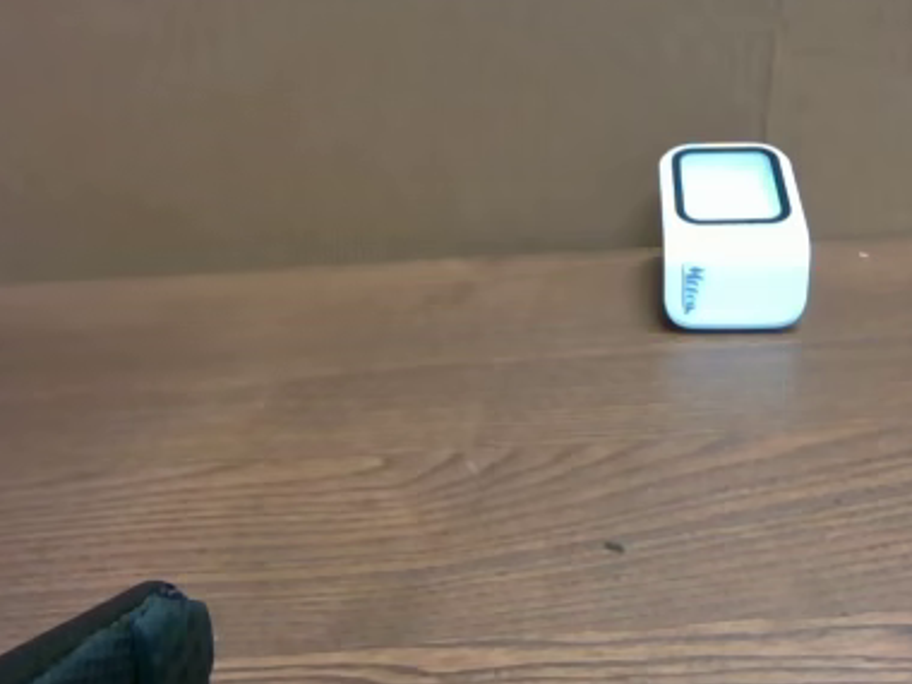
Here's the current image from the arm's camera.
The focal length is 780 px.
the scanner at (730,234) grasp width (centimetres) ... 8.9
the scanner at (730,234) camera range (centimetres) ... 48.2
